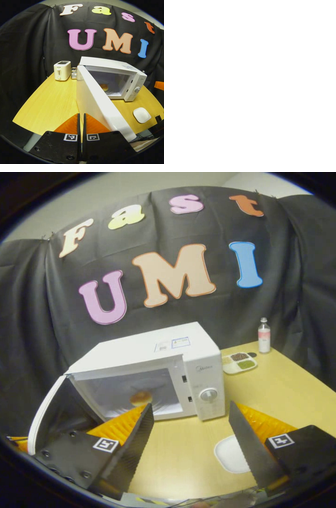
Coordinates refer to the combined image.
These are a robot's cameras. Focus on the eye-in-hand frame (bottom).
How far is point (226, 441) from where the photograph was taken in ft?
0.898

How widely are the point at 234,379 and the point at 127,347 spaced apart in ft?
1.382

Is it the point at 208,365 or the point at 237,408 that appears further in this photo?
the point at 208,365

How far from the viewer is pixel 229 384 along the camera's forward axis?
0.507m

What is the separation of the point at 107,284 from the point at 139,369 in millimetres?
598

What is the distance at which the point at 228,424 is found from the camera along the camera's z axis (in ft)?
1.095

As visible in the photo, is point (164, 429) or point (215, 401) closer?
point (215, 401)

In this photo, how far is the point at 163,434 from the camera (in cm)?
36.0

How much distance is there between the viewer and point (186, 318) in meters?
0.731

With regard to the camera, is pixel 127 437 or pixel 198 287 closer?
pixel 127 437

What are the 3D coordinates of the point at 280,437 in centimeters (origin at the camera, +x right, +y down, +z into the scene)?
(6.5, 6.8, 5.0)

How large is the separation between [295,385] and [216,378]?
13.82 inches

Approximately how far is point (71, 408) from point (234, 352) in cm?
76.7

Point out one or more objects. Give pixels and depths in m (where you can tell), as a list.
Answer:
- compartment tray [238, 362]: 0.610 m
- door [48, 415]
- food [141, 398]: 0.481 m
- bottle [264, 335]: 0.582 m
- bare white dish [230, 454]
- microwave [169, 352]: 0.345 m

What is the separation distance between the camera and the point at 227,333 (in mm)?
748

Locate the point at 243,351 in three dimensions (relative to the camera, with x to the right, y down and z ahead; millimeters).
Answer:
(389, 66, 700)

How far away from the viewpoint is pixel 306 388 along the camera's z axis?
0.316 metres

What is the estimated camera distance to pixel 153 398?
477 mm
